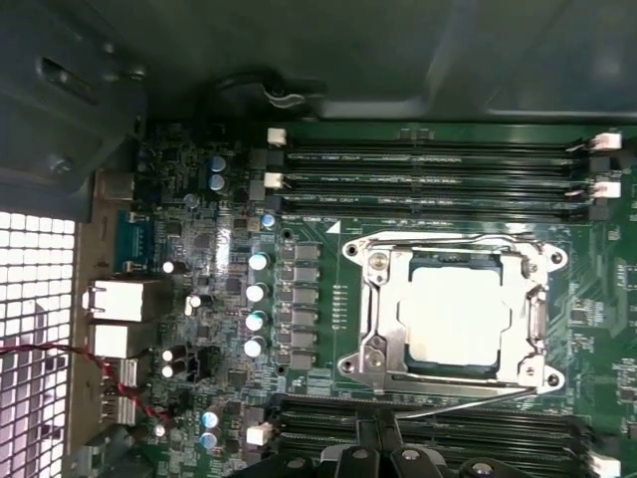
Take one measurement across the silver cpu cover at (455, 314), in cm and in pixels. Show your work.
True size ≈ 8.8 cm
Opposite edges: (361, 312), (546, 317)
Size in the image = √((546 − 361)² + (317 − 312)²) = 185 px
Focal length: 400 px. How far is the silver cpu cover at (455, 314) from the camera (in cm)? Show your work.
Distance from the camera = focal length × true size ÷ size in the image = 400 × 8.8 ÷ 185 = 19.0 cm
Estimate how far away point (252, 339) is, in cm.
19.1
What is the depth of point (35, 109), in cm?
11.6
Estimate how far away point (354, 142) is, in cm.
18.9
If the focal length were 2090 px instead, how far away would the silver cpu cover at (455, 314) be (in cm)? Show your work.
Distance from the camera = focal length × true size ÷ size in the image = 2090 × 8.8 ÷ 185 = 99.4 cm
